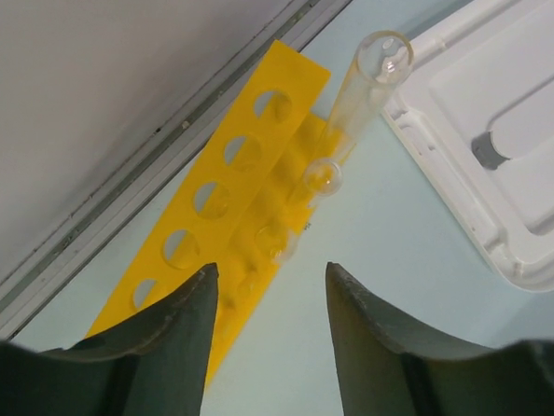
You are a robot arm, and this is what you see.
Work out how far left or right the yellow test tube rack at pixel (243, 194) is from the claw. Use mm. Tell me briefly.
Probably 15mm left.
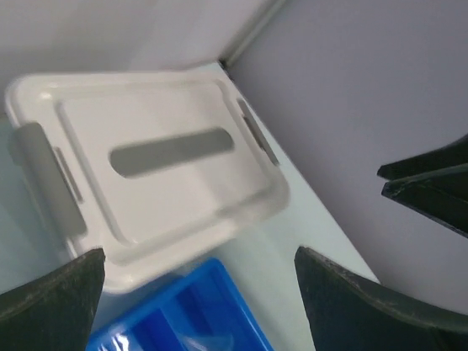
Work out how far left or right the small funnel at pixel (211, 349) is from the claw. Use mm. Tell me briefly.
Probably 15mm right.
